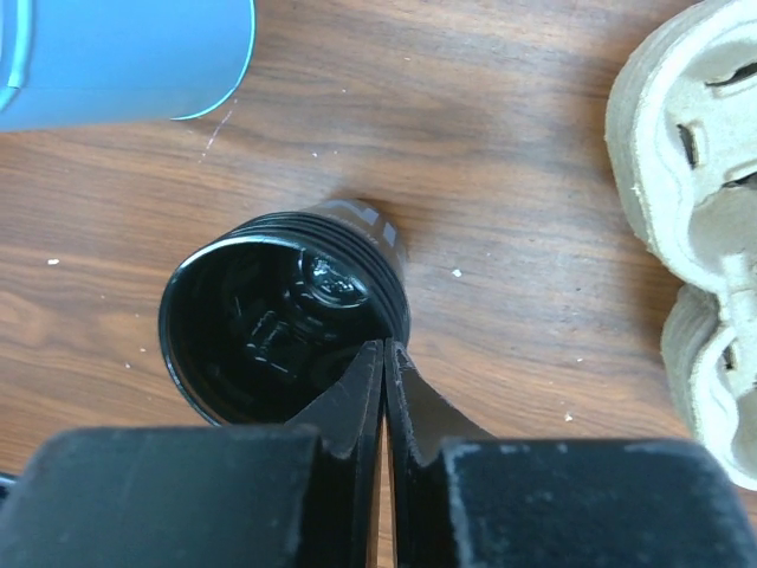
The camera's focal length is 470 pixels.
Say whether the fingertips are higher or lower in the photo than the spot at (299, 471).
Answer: higher
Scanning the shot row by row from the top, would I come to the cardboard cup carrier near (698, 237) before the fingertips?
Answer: yes
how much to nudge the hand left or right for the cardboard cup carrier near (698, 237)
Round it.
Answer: 0.13 m right
